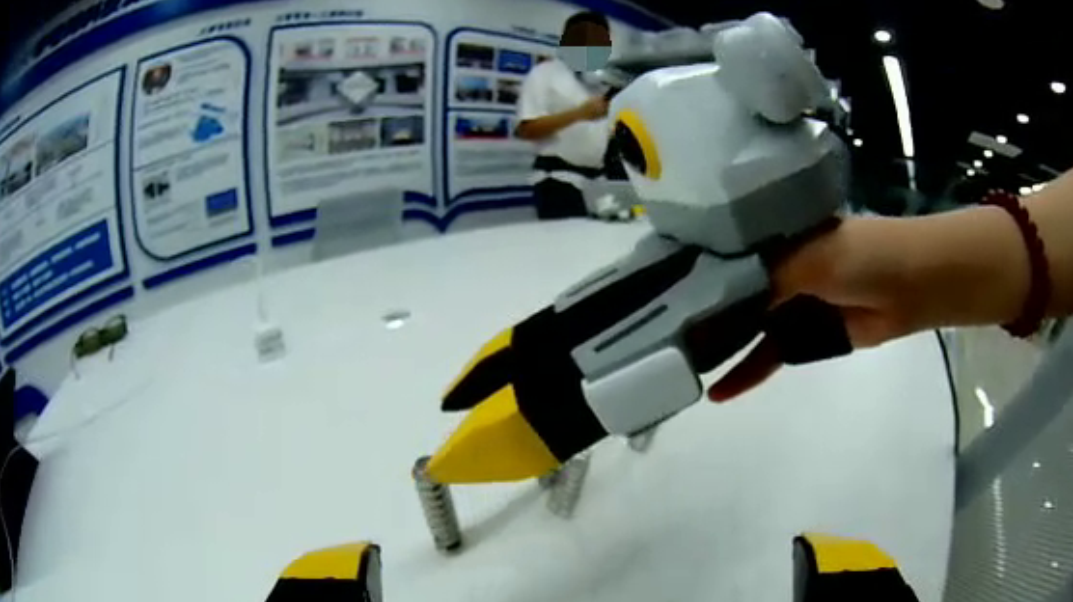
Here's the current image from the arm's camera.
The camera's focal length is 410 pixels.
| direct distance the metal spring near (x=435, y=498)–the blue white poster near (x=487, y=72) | 260.7 cm |
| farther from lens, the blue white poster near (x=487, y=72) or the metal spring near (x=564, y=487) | the blue white poster |
